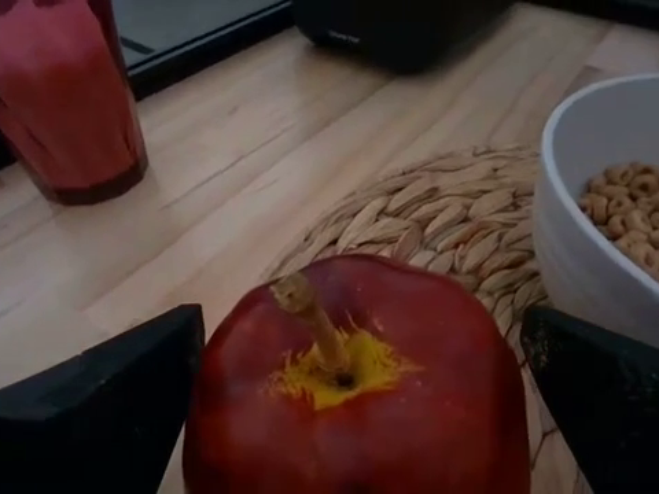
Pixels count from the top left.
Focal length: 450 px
- est. distance the surface at (x=350, y=80) to the surface at (x=302, y=85) (centimetres): 3.9
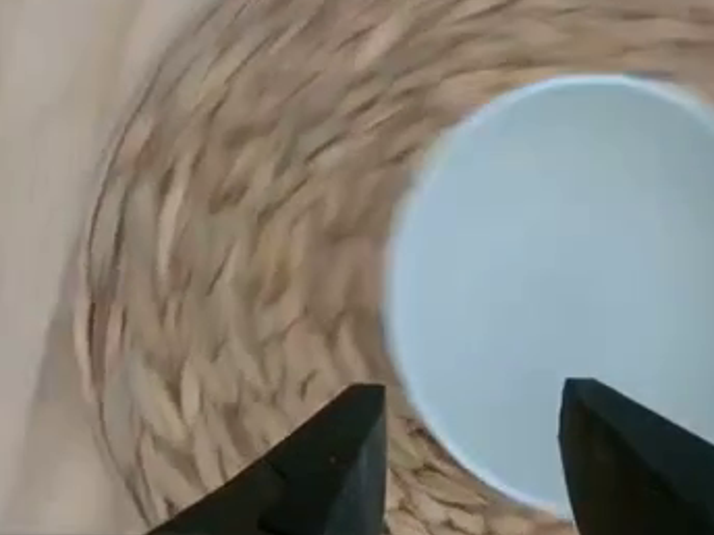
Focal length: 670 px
- est. distance the surface at (x=648, y=430) to the surface at (x=67, y=102) (centimetres): 28.6
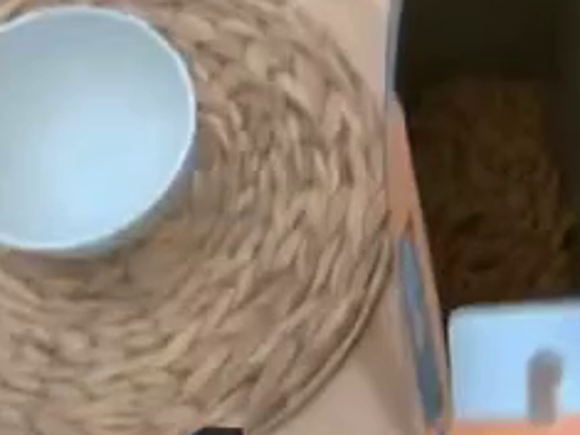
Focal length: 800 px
- est. distance the surface at (x=255, y=401) to the surface at (x=30, y=376) (centimetres): 13.5
